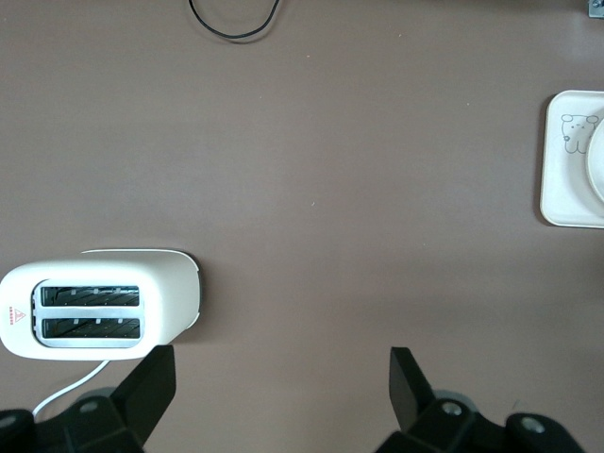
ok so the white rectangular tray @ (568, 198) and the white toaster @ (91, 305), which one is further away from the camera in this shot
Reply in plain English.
The white rectangular tray is the more distant one.
